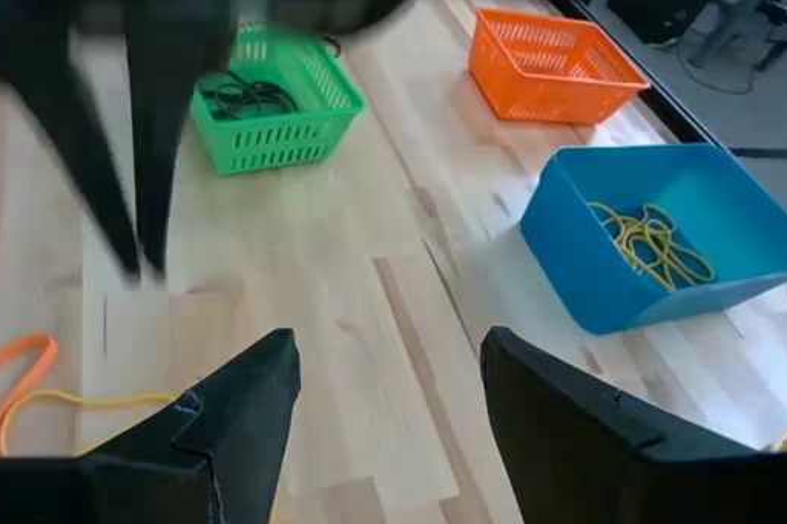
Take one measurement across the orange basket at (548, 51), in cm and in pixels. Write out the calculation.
True span ≈ 16.9 cm
Opposite edges: (469, 60), (644, 80)
Span in the image = sqrt((644 - 469)^2 + (80 - 60)^2) = 176 px
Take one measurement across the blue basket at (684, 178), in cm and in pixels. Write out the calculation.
True span ≈ 19.3 cm
Opposite edges: (532, 251), (773, 203)
Span in the image = sqrt((773 - 532)^2 + (251 - 203)^2) = 246 px
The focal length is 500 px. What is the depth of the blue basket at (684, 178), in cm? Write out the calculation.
Depth = focal length * true span / span in the image = 500 * 19.3 / 246 = 39.2 cm
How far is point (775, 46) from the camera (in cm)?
303.2
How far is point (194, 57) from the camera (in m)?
0.14
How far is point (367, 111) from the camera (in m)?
0.44
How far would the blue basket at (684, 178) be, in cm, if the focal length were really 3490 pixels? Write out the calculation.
Depth = focal length * true span / span in the image = 3490 * 19.3 / 246 = 273.8 cm
